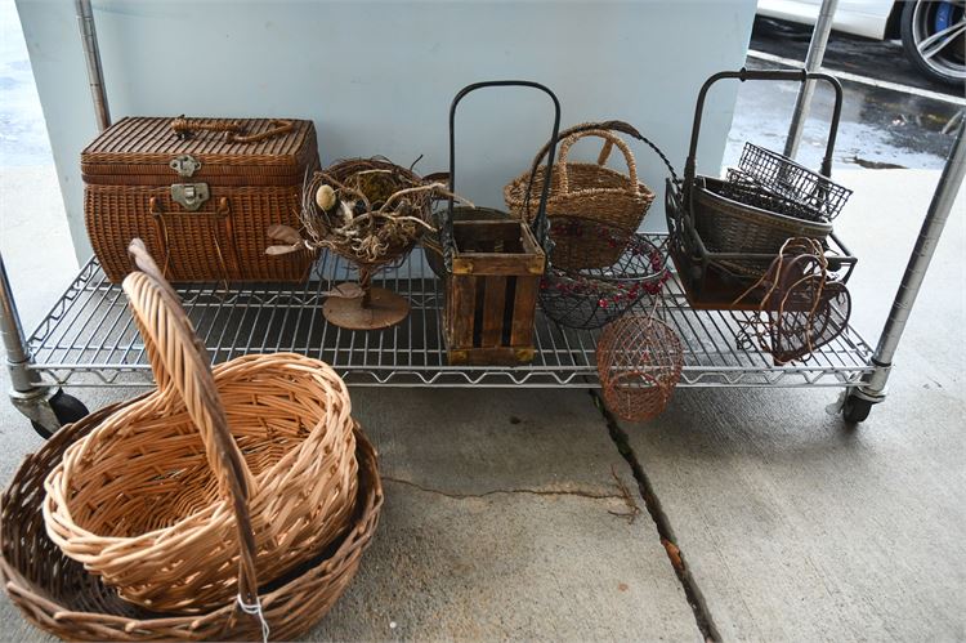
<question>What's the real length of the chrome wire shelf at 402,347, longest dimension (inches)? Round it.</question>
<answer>About 50 inches, I think.</answer>
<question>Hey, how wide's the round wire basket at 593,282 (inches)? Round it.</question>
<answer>About 7 inches, judging by the image.</answer>
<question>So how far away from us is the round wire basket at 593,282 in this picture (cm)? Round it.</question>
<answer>About 141 centimeters.</answer>
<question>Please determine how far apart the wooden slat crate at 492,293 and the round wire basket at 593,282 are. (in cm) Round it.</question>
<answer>About 15 centimeters.</answer>
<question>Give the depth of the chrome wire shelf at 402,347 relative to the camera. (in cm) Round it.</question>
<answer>162 centimeters, roughly.</answer>
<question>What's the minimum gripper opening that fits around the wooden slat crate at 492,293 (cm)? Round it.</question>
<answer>roughly 12 centimeters</answer>
